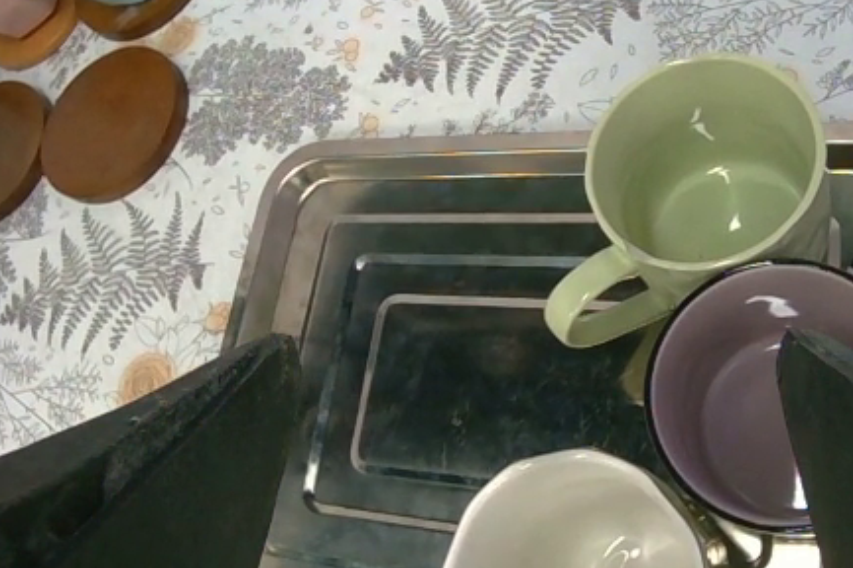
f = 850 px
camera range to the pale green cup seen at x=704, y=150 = 37.8 centimetres
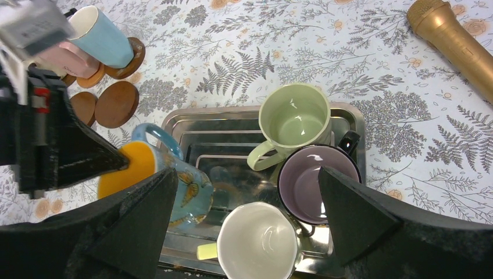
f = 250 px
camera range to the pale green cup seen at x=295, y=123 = 38.8 centimetres
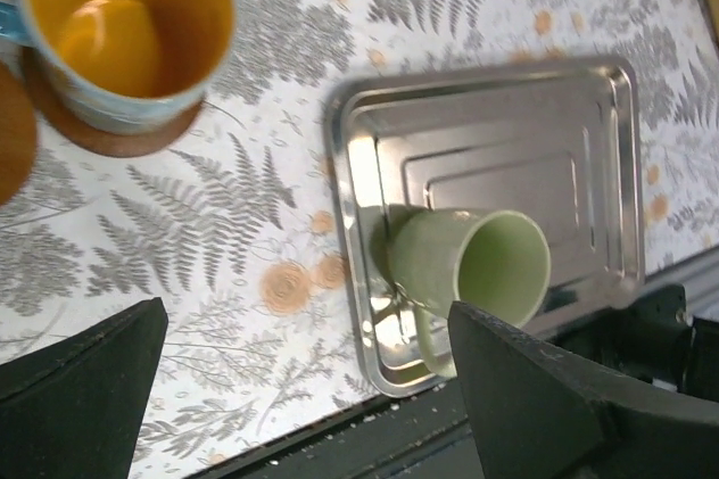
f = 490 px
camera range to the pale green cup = 33.8 centimetres
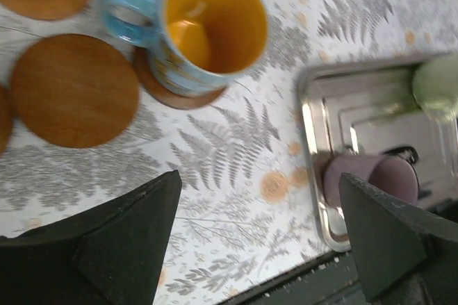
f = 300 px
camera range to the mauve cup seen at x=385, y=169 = 38.6 centimetres
